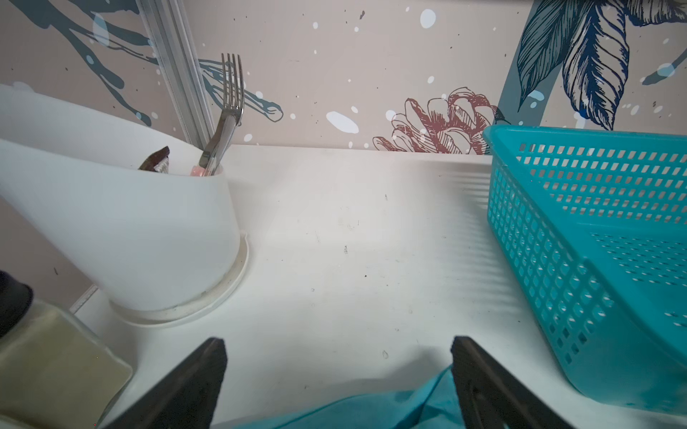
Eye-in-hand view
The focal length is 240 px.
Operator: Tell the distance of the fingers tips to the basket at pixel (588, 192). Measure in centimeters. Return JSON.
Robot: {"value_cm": 36}
